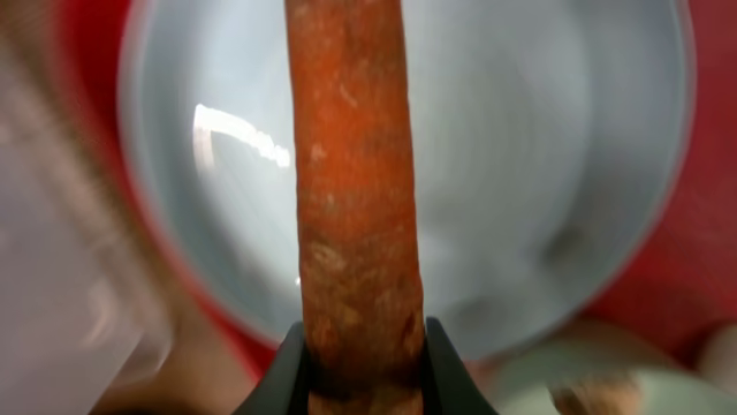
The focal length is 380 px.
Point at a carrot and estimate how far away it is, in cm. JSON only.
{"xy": [359, 265], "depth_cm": 7.2}
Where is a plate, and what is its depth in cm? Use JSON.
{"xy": [551, 80], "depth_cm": 13.2}
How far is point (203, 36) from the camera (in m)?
0.13
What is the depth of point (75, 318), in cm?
18.0
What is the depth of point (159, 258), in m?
0.17
